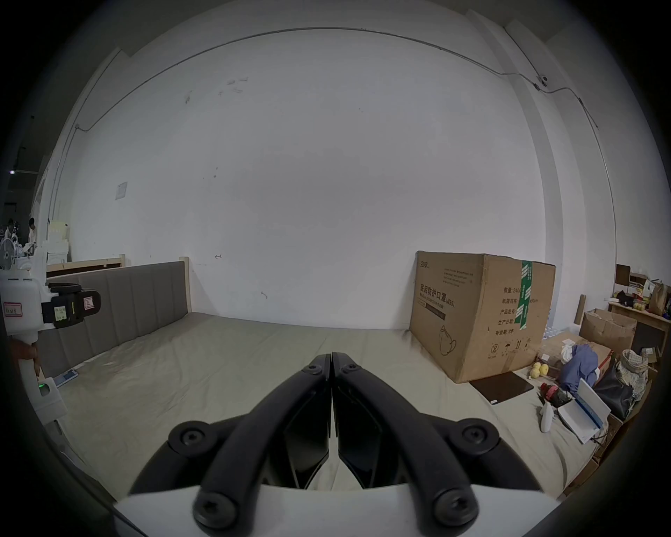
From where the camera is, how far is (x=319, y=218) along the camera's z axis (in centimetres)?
110.9

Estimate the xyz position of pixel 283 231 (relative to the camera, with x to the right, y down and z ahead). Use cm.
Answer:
(-30.1, -21.7, 111.3)

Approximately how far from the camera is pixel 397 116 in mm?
1045

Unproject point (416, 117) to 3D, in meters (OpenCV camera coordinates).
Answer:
(0.564, -1.053, 1.042)

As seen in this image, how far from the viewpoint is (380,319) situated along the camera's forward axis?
46.01 inches

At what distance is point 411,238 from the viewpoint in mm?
1125

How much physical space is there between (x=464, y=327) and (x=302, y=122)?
55.82 inches

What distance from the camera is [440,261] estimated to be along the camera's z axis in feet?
2.775

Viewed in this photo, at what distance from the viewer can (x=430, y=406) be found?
0.476m

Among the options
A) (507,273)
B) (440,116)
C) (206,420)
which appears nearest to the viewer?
(206,420)

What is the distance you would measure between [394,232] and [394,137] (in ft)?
2.070

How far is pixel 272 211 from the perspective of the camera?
110.1 centimetres

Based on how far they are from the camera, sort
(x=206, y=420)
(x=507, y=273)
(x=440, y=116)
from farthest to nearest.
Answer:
(x=440, y=116) → (x=507, y=273) → (x=206, y=420)

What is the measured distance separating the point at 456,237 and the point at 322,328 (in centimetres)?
102.2

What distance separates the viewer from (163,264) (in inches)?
34.69

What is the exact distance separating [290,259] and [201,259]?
627 mm

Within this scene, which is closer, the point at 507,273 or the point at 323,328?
the point at 507,273

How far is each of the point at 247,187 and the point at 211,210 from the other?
11.41 inches

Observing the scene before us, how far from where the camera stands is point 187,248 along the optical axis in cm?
111.2

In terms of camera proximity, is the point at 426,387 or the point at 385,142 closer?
the point at 426,387

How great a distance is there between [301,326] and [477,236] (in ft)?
4.257

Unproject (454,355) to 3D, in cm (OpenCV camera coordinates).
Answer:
(46.2, 33.6, 63.4)
